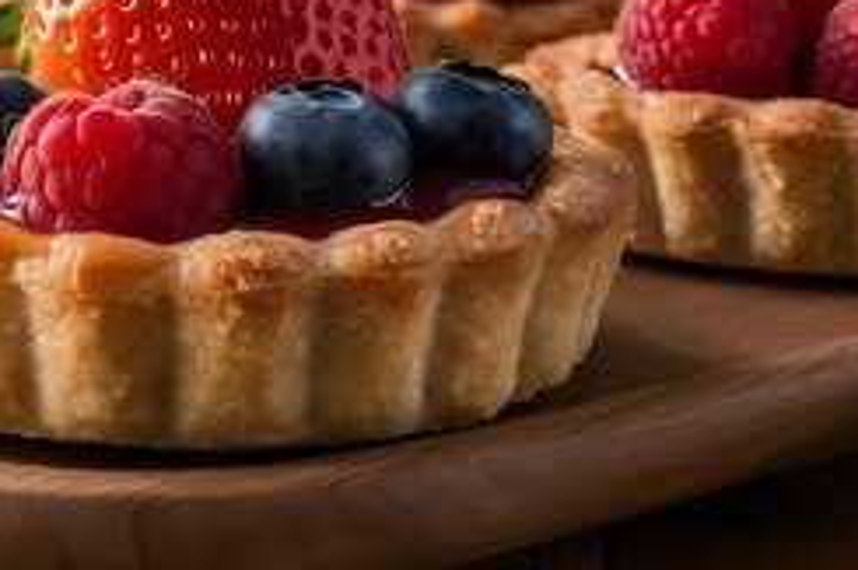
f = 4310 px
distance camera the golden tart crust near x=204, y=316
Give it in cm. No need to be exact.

40 cm

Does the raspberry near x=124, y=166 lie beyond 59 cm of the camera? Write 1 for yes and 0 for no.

0

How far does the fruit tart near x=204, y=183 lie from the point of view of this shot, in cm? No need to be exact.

41 cm

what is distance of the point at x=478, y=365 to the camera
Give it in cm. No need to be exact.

41 cm

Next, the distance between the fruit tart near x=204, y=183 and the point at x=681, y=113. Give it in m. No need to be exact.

0.11 m

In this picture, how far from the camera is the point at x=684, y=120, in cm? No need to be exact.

50 cm

